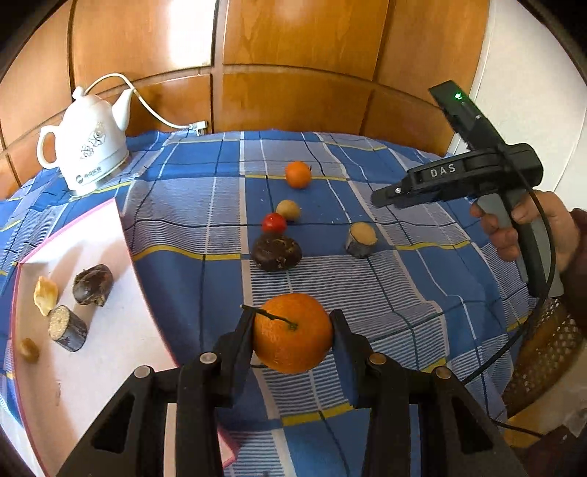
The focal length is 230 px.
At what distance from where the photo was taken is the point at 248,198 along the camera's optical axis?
284 millimetres

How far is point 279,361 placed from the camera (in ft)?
0.301

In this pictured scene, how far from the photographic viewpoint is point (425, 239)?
0.914ft

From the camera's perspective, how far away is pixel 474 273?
242 mm

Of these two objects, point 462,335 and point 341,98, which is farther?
point 341,98

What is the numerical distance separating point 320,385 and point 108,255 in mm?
247

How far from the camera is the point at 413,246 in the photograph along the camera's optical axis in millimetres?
265

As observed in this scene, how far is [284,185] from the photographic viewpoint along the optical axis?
1.034 ft

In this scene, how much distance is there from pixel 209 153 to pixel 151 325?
0.318 metres

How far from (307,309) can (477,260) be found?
31.7 cm

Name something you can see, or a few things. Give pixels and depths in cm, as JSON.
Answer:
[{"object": "white tray", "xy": [121, 330], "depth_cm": 14.4}, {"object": "bench", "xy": [403, 293], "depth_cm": 21.1}, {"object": "stemmed orange", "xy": [292, 333], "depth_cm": 9.2}, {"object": "blue checked tablecloth", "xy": [385, 279], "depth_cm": 22.3}]

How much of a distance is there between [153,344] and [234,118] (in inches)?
19.47

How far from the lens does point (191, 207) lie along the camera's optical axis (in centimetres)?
25.7

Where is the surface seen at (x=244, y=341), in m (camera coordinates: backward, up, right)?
(-0.086, -0.035, -0.019)

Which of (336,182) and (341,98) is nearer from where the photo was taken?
(336,182)

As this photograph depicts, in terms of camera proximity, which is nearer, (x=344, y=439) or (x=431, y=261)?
(x=344, y=439)

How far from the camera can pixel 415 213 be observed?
0.321 metres

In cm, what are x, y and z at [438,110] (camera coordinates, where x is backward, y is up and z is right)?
(-48.6, 45.8, 46.4)
